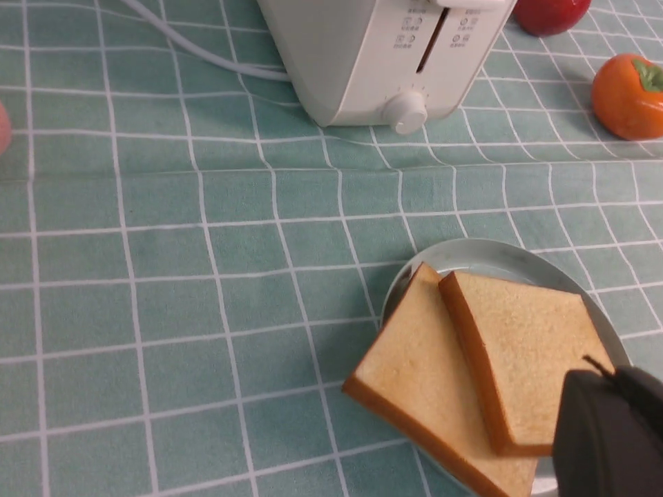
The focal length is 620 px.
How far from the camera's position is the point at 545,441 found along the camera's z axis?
326 millimetres

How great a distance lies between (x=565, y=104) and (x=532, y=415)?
35.9 centimetres

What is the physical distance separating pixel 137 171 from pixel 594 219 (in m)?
0.368

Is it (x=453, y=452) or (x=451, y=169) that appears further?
(x=451, y=169)

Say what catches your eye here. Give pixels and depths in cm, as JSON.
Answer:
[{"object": "toast", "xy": [523, 346], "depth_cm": 36.5}, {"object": "plate", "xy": [488, 255], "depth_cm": 44.1}]

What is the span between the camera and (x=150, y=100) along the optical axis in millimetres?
412

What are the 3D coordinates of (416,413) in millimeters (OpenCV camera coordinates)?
(44, 85, 319)

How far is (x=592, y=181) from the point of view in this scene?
0.541 meters

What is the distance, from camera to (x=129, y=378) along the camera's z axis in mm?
321

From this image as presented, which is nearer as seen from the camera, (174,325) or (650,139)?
(174,325)

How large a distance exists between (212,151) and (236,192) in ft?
0.109

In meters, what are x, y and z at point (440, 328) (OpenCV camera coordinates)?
(0.063, 0.046, 0.358)

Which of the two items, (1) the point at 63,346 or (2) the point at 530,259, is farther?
(2) the point at 530,259

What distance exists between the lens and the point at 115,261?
349 mm

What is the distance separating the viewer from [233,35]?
0.468 meters

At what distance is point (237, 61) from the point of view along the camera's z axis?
456 millimetres

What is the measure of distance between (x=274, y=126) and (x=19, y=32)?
0.166m

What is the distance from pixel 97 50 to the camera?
1.367ft
